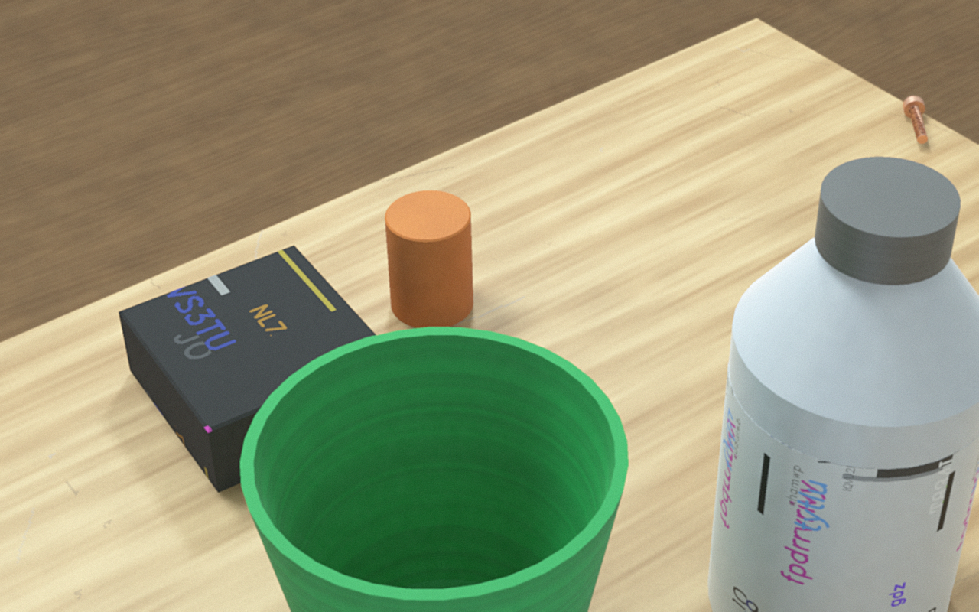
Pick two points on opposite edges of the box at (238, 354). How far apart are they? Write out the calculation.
True size: about 6.3 cm
Edges: (160, 411), (332, 287)
Size in the image = sqrt((332 - 160)^2 + (411 - 287)^2) = 212 px
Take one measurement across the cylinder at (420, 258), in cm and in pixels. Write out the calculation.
True size: about 2.6 cm
Edges: (388, 260), (472, 257)
Size in the image = sqrt((472 - 388)^2 + (260 - 257)^2) = 84 px
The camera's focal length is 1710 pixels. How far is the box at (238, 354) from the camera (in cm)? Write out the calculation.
Depth = focal length * true size / size in the image = 1710 * 6.3 / 212 = 50.8 cm
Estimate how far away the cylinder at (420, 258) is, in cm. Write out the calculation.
Depth = focal length * true size / size in the image = 1710 * 2.6 / 84 = 52.9 cm
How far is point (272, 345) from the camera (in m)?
0.50
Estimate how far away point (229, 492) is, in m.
0.49
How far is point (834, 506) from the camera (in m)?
0.39
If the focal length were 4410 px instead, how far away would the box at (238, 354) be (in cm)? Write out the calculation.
Depth = focal length * true size / size in the image = 4410 * 6.3 / 212 = 131.1 cm
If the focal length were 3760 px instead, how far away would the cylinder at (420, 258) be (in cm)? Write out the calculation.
Depth = focal length * true size / size in the image = 3760 * 2.6 / 84 = 116.4 cm
